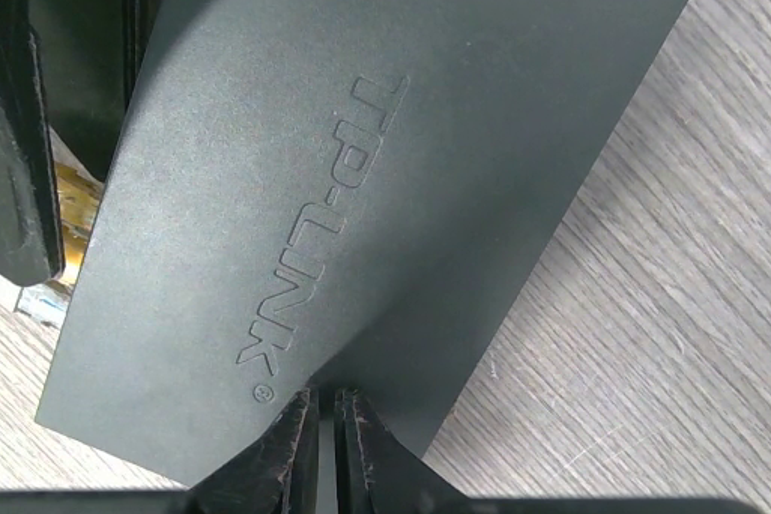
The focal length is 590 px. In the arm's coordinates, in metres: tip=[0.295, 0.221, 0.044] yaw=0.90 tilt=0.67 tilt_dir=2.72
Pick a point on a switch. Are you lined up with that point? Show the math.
Switch: at (367, 175)
Where the gripper would land if lowered vertically: (327, 408)
Error right in the image ≈ 0.009 m
Error up in the image ≈ 0.057 m
Image right, in the arm's axes = (cos(yaw), sin(yaw)) = (cos(0.90), sin(0.90)) = (0.622, 0.783)
Image up, in the arm's axes = (-sin(yaw), cos(yaw)) = (-0.783, 0.622)
Move = error right × image right + error up × image up = 0.009 × (0.622, 0.783) + 0.057 × (-0.783, 0.622) = (-0.039, 0.043) m
Goal = tip + move = (0.295, 0.221) + (-0.039, 0.043) = (0.256, 0.264) m
Length of the move = √((-0.039)² + 0.043²) = 0.058 m
Lined up (within 0.02 m)? 0.058 ≥ 0.02, so no
